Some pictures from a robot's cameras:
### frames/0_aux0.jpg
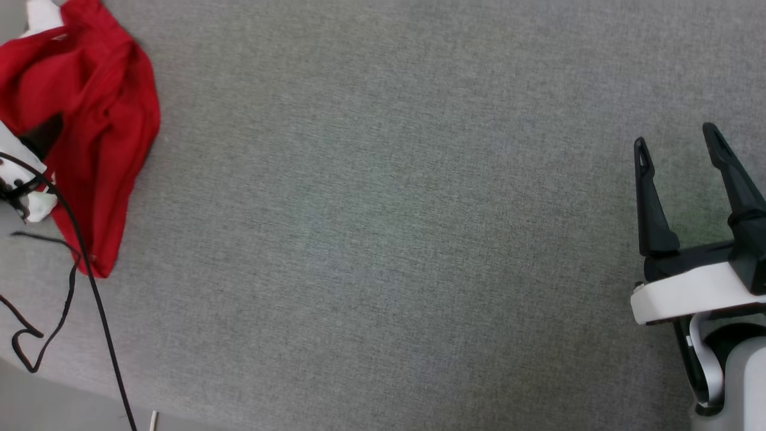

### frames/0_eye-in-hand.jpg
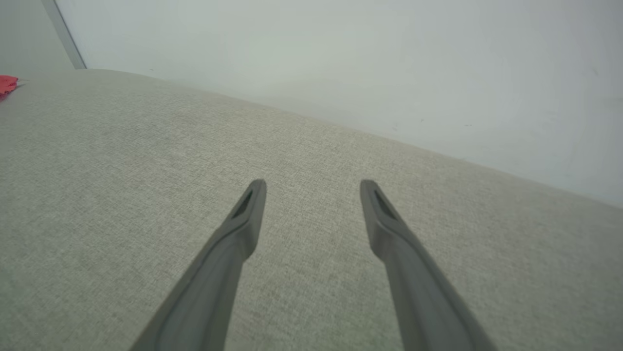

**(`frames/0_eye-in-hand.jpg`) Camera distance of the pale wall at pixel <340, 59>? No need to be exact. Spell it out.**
Four hundred nine millimetres.

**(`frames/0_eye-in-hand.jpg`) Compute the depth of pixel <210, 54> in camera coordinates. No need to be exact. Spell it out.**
Five hundred thirteen millimetres.

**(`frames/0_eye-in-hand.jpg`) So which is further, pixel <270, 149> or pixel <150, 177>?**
Pixel <270, 149>.

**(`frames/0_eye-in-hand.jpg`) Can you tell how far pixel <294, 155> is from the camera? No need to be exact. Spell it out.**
Two hundred thirty-eight millimetres.

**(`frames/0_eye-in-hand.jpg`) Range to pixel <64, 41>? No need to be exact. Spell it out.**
Six hundred seventy-three millimetres.

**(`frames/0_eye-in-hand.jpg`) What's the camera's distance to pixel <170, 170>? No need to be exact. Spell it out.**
Two hundred six millimetres.

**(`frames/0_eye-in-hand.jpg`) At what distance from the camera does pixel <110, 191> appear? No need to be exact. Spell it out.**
One hundred eighty-three millimetres.

